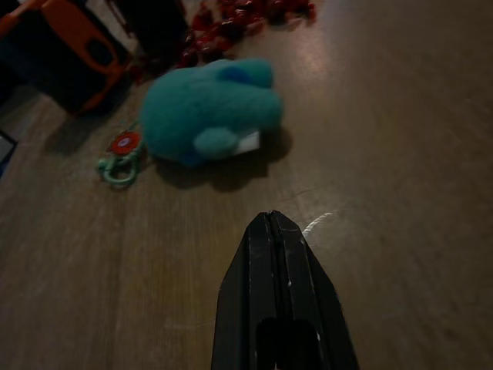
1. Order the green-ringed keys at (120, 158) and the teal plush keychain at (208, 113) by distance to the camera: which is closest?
teal plush keychain
